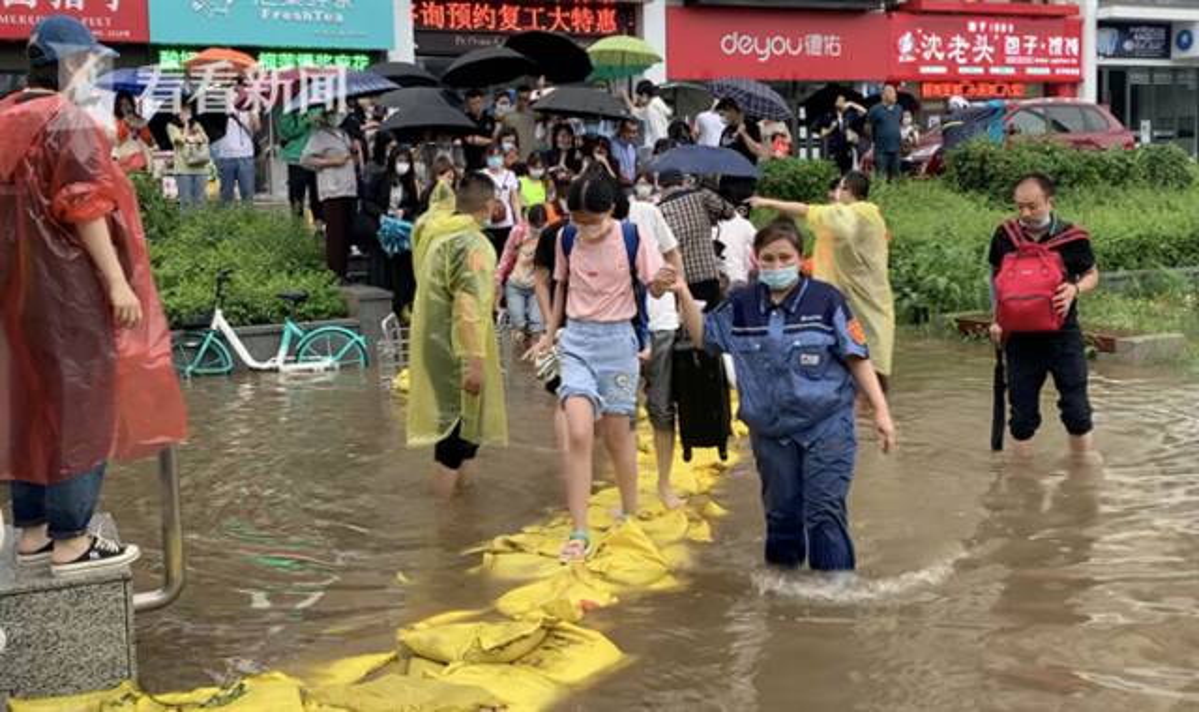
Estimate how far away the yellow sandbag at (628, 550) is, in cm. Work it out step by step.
Edges: (609, 529), (661, 581)
Real size: about 31.1 cm
Size in the image = sqrt((661 - 609)^2 + (581 - 529)^2) = 74 px
Focal length: about 1470 px
Distance = focal length * real size / size in the image = 1470 * 31.1 / 74 = 617.8 cm
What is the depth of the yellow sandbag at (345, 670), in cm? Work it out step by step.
Edges: (309, 675), (395, 661)
Real size: about 30.1 cm
Size in the image = sqrt((395 - 309)^2 + (675 - 661)^2) = 87 px
Distance = focal length * real size / size in the image = 1470 * 30.1 / 87 = 508.6 cm
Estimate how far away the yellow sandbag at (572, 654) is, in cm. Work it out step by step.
Edges: (545, 625), (617, 667)
Real size: about 28.8 cm
Size in the image = sqrt((617 - 545)^2 + (667 - 625)^2) = 83 px
Distance = focal length * real size / size in the image = 1470 * 28.8 / 83 = 510.1 cm
